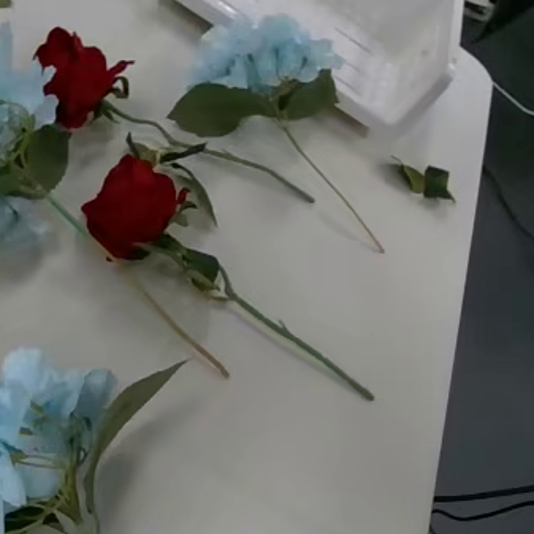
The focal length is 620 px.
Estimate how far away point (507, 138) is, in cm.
268.2
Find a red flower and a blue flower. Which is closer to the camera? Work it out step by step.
Red flower: at (81, 78), depth ≈ 53.3 cm
Blue flower: at (35, 441), depth ≈ 36.1 cm
Compare the depths: 36.1 < 53.3
Closer: blue flower
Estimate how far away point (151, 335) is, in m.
0.51
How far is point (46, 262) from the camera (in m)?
0.49
